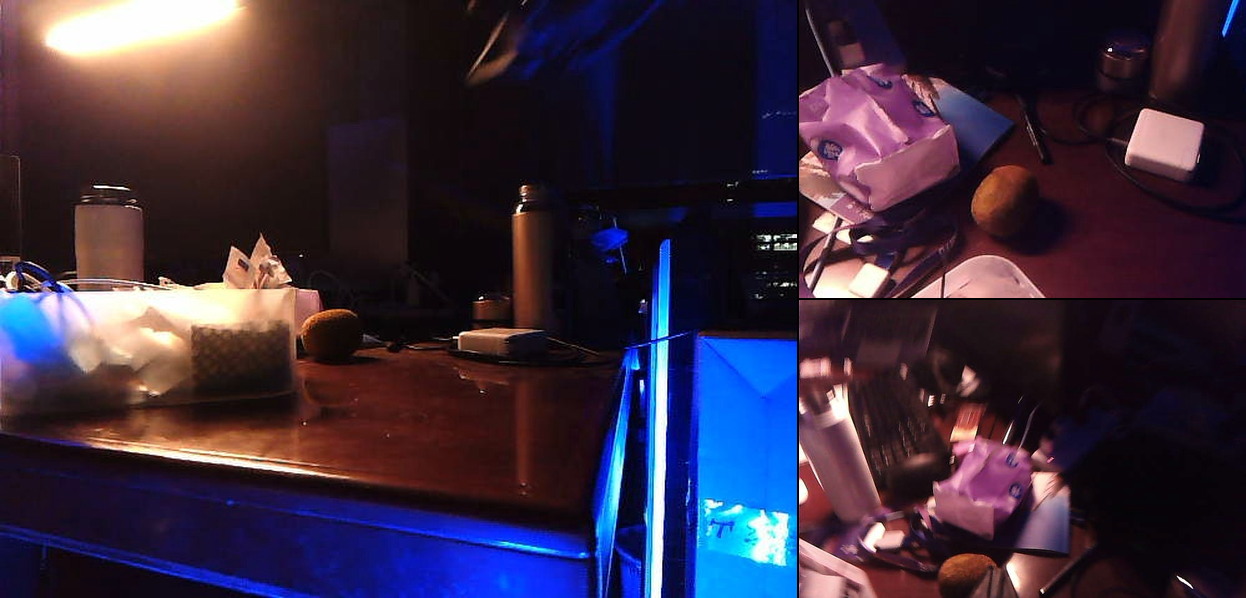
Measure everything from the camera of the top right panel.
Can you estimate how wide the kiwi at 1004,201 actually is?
around 6.1cm

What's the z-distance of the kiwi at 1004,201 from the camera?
around 44.9cm

